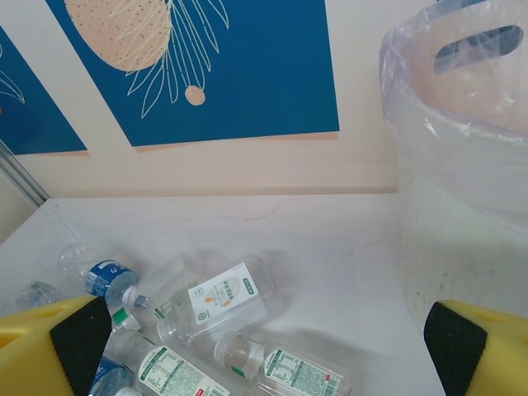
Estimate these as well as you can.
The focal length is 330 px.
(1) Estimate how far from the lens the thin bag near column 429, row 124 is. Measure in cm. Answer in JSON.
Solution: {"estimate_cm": 17.6}
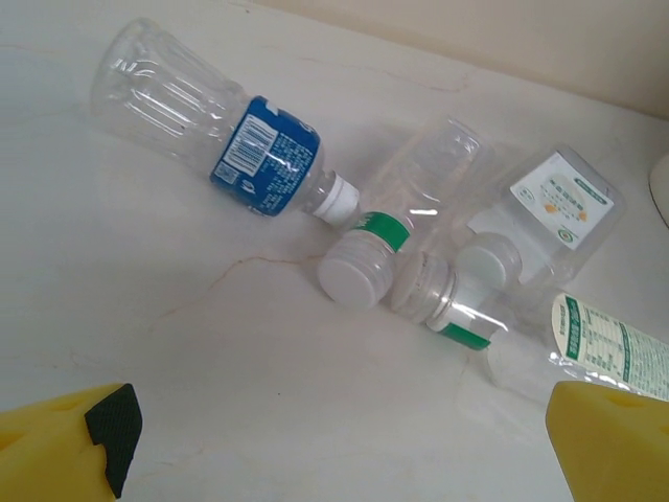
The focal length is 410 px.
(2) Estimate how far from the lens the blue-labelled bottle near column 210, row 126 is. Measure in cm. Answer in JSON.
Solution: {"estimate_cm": 21.7}
